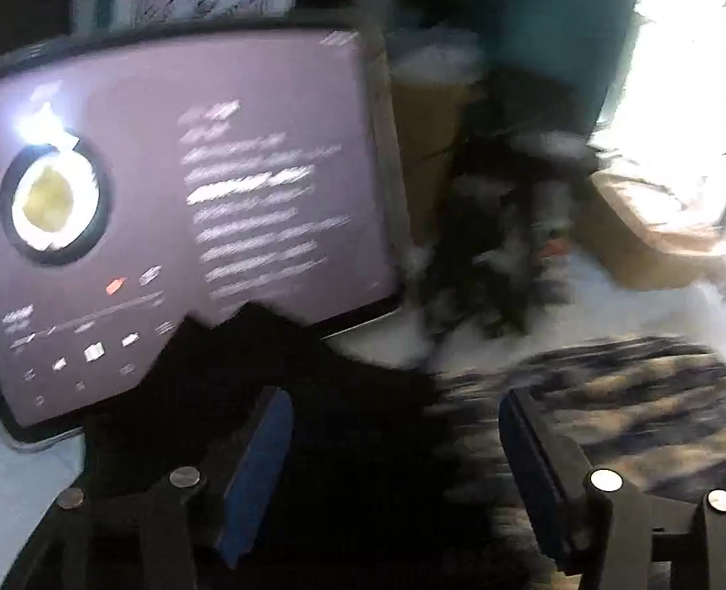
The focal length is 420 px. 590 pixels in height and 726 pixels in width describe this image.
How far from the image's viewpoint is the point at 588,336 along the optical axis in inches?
10.63

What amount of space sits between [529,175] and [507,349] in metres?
0.131

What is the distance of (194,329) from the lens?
7.00 inches

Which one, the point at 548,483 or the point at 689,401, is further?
the point at 689,401

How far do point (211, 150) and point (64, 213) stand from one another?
0.074m

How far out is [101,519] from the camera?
6.7 cm

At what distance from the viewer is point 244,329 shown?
178 mm

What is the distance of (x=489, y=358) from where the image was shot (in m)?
0.246

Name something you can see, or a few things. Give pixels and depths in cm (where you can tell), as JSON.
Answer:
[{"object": "fabric", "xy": [346, 453]}, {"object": "lit tablet", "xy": [163, 243], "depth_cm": 17.2}, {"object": "plaid pants", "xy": [657, 419], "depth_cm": 14.0}]

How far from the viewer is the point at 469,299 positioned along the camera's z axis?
261 mm

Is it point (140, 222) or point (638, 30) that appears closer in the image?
point (140, 222)

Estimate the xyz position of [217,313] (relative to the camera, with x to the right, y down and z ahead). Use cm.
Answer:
(-7.0, 0.9, 19.2)

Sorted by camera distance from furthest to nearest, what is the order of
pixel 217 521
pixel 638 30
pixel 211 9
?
pixel 638 30, pixel 211 9, pixel 217 521

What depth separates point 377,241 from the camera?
0.234 m

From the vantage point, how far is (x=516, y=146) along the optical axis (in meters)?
0.271

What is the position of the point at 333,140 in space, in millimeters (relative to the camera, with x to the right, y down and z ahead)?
(-16, -81, 207)

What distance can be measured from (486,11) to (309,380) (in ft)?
1.145
